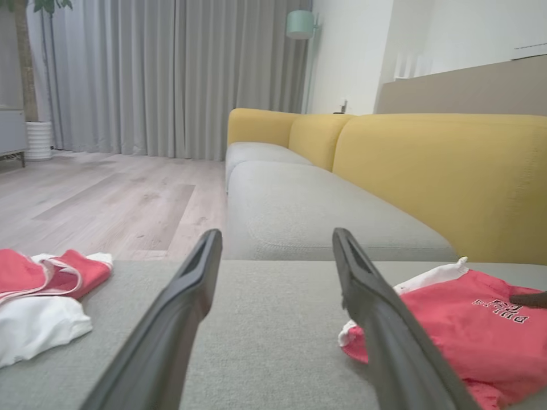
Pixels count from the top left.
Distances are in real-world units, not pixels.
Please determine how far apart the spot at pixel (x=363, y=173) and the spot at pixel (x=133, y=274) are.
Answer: 115.5 cm
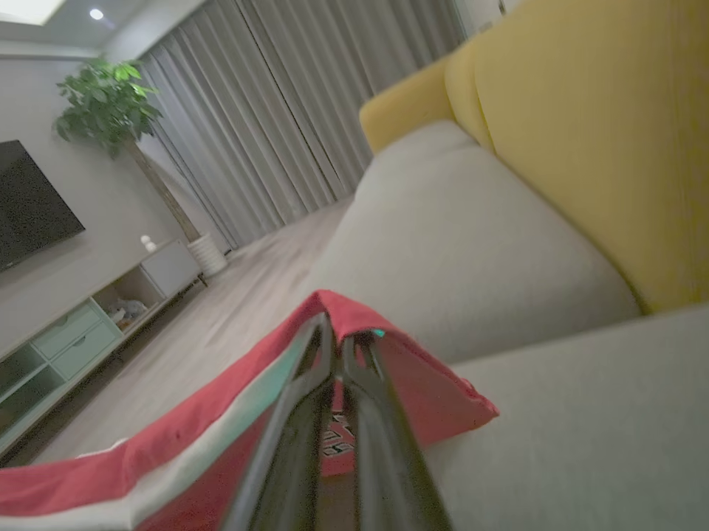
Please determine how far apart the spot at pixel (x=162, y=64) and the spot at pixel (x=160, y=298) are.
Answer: 240.5 cm
